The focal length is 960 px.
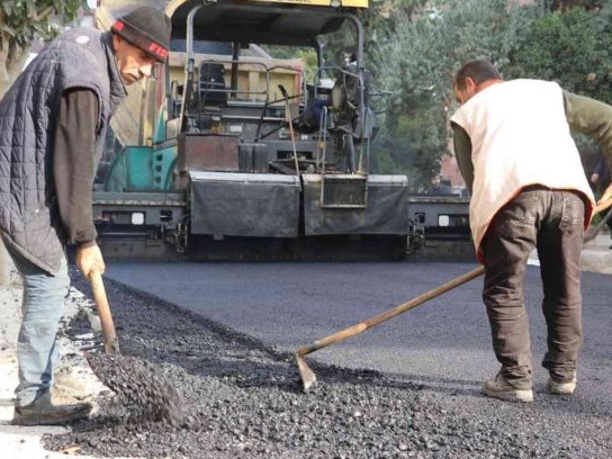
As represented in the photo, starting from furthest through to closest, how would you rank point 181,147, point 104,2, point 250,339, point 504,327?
point 104,2 > point 181,147 > point 250,339 > point 504,327

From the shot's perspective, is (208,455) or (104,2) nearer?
(208,455)

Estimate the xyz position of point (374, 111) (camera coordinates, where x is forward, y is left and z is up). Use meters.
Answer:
(10.57, -0.75, 1.30)

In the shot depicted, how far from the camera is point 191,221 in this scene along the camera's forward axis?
9809 mm

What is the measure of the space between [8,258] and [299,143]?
12.7 ft

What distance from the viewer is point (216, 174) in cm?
997

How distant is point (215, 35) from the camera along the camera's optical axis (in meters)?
11.2

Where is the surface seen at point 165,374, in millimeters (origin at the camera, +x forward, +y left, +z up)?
(4125, 602, -622)

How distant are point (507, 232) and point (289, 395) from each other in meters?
1.06

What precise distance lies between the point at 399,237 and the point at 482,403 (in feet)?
23.4

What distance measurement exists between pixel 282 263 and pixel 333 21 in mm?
3047

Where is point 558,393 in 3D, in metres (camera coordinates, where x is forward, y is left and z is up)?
(3.81, -1.01, -0.66)

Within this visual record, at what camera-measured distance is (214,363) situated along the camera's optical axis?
176 inches

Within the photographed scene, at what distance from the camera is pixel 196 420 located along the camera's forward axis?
3277 millimetres

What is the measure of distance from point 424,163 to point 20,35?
17582 mm

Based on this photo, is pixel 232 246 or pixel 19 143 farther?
pixel 232 246

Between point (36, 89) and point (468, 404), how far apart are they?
1.95 meters

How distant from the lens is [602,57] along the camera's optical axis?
19.9m

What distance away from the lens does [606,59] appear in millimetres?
19914

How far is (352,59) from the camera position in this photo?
11.0m

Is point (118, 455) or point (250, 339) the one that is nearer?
point (118, 455)

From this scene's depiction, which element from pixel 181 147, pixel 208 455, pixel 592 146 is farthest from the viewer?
pixel 592 146

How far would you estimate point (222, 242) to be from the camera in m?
10.4
